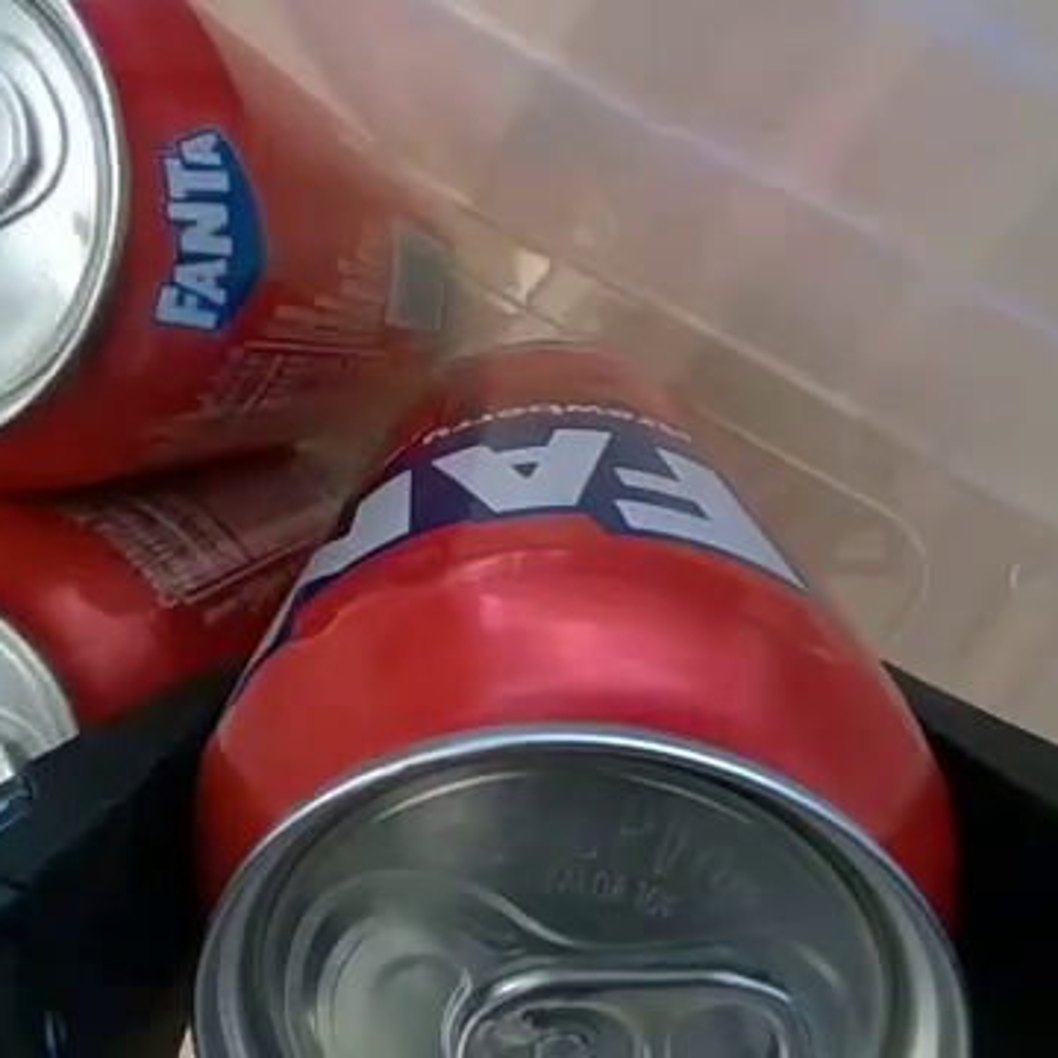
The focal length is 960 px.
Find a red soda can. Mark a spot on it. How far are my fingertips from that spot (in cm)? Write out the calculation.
Where the fingertips would meet: pixel (505, 705), depth: about 11.0 cm
Red soda can: pixel (568, 768), depth: about 6.1 cm
Ahead = object depth - fingertip depth = 6.1 - 11.0 = -4.9 cm
Right of the fingertips: about 0.0 cm
Down from the fingertips: about -0.4 cm
Total distance = sqrt(ahead^2 + right^2 + down^2) = sqrt((-4.9)^2 + 0.0^2 + (-0.4)^2) = 4.9 cm
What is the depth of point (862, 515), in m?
0.202
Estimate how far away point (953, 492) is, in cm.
19.8
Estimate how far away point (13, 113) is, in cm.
8.9
